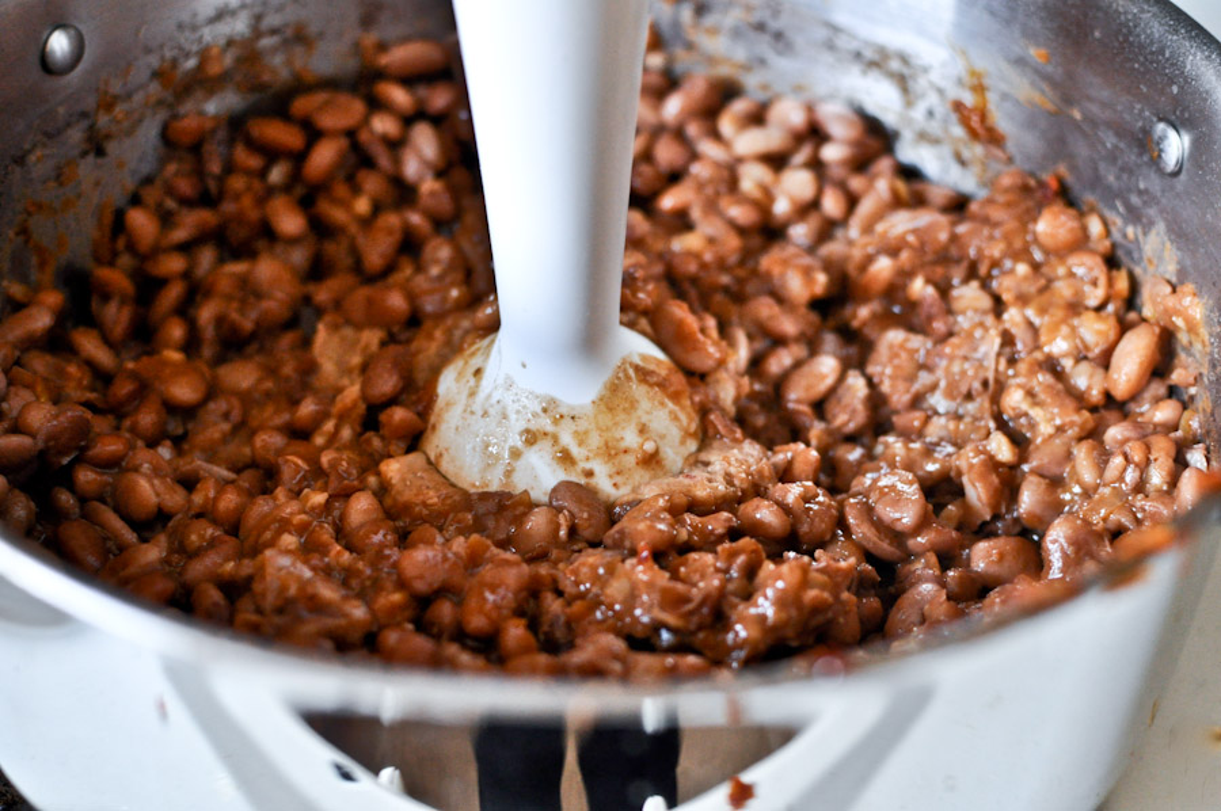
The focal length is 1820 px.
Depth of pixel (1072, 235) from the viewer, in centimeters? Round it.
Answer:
Around 36 cm.
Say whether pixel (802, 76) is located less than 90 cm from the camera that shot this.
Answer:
Yes.
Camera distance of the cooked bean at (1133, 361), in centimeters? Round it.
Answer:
About 34 cm from the camera.
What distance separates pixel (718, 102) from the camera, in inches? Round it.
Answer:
Maybe 16 in.
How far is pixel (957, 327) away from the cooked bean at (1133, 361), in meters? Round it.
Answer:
0.04 m
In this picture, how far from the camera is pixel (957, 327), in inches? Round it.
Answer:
Somewhere near 14 in.
